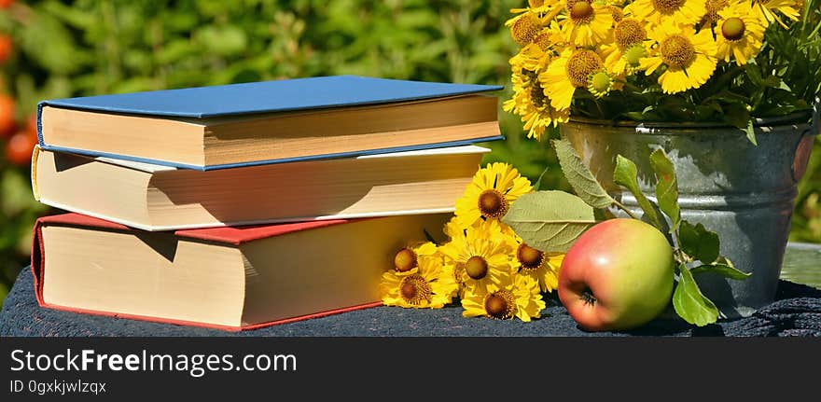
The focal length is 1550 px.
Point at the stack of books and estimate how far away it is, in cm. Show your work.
Pixel: (248, 195)
Opposite edges: (35, 232), (498, 139)
Apparent size = √((498 - 35)² + (232 - 139)²) = 472 px
True size ≈ 25.6 cm
Depth = focal length · true size / apparent size = 1550 · 25.6 / 472 = 84.1 cm
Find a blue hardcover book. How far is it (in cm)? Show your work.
Pixel: (272, 120)
Opposite edges: (37, 128), (496, 113)
Apparent size = √((496 - 37)² + (128 - 113)²) = 459 px
True size ≈ 25.1 cm
Depth = focal length · true size / apparent size = 1550 · 25.1 / 459 = 84.8 cm
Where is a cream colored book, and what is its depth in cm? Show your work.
Pixel: (256, 187)
Opposite edges: (35, 194), (472, 175)
Apparent size = √((472 - 35)² + (194 - 175)²) = 437 px
True size ≈ 23.7 cm
Depth = focal length · true size / apparent size = 1550 · 23.7 / 437 = 84.1 cm
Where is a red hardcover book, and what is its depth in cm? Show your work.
Pixel: (219, 270)
Opposite edges: (34, 275), (438, 239)
Apparent size = √((438 - 34)² + (275 - 239)²) = 406 px
True size ≈ 21.9 cm
Depth = focal length · true size / apparent size = 1550 · 21.9 / 406 = 83.6 cm
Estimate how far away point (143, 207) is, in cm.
80.6
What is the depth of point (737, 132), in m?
0.802
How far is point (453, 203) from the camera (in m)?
0.870
